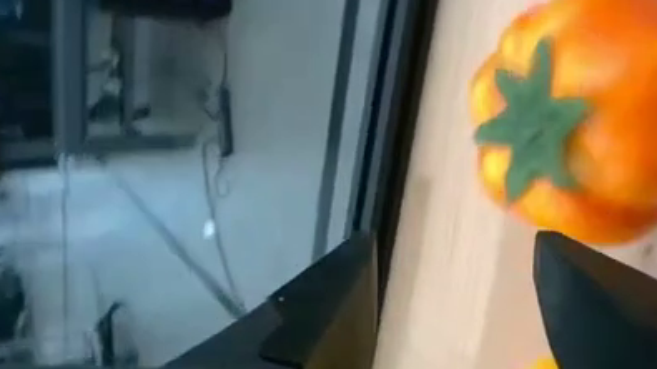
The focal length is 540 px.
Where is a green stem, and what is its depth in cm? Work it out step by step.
Pixel: (534, 125)
Edges: (503, 69), (567, 188)
Apparent span = sqrt((567 - 503)^2 + (188 - 69)^2) = 135 px
Actual span ≈ 4.0 cm
Distance = focal length * actual span / apparent span = 540 * 4.0 / 135 = 16.0 cm
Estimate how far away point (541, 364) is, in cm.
19.4
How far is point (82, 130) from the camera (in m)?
2.237
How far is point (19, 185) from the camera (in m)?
4.513
